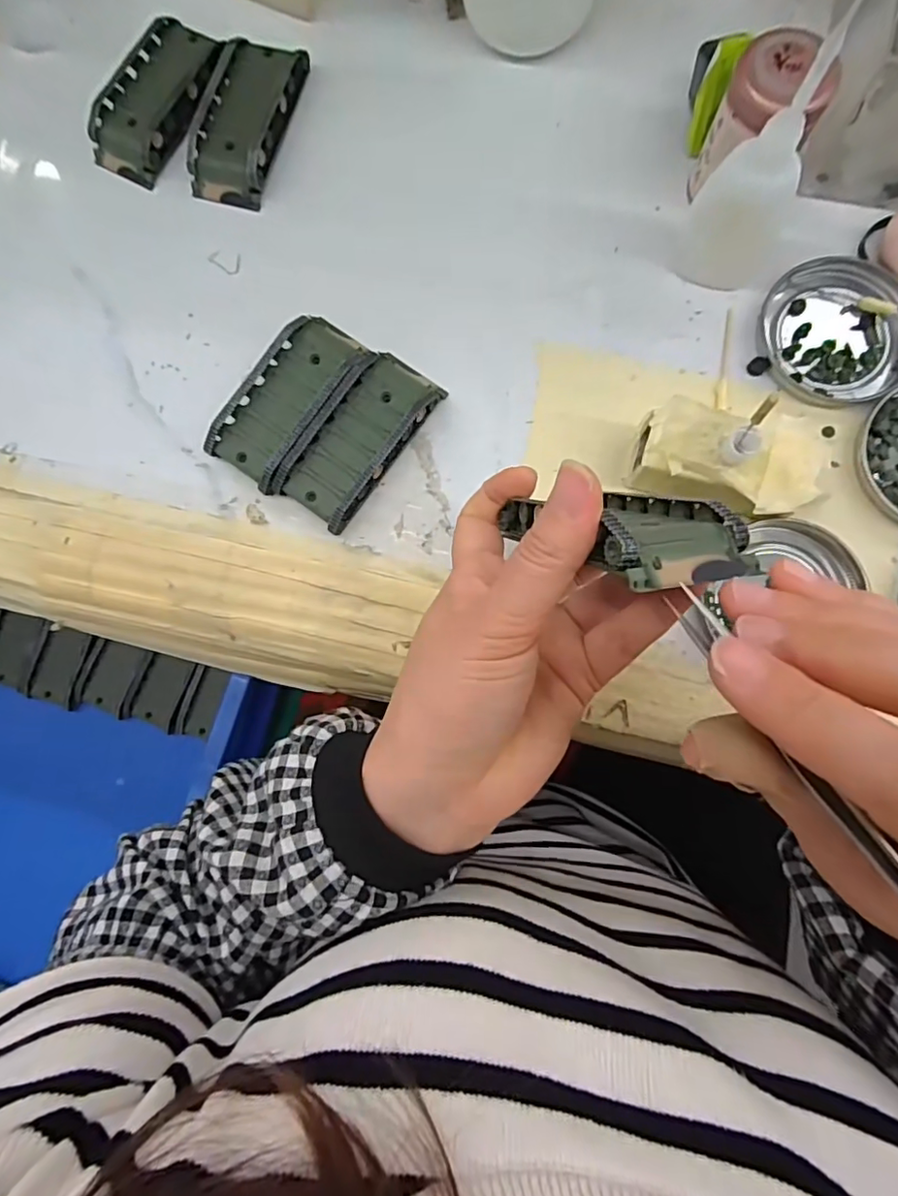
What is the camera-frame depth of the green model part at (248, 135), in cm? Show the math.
Opposite edges: (269, 47), (213, 201)
Physical span across the line of sight ~ 9.5 cm
Apparent span = sqrt((269 - 213)**2 + (201 - 47)**2) = 164 px
Focal length ~ 560 px
Depth = focal length * physical span / apparent span = 560 * 9.5 / 164 = 32.4 cm
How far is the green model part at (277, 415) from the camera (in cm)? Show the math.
Opposite edges: (335, 327), (236, 467)
Physical span across the line of sight ~ 9.3 cm
Apparent span = sqrt((335 - 236)**2 + (467 - 327)**2) = 171 px
Depth = focal length * physical span / apparent span = 560 * 9.3 / 171 = 30.5 cm
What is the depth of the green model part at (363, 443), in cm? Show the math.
Opposite edges: (414, 370), (308, 509)
Physical span across the line of sight ~ 9.3 cm
Apparent span = sqrt((414 - 308)**2 + (509 - 370)**2) = 175 px
Depth = focal length * physical span / apparent span = 560 * 9.3 / 175 = 29.8 cm
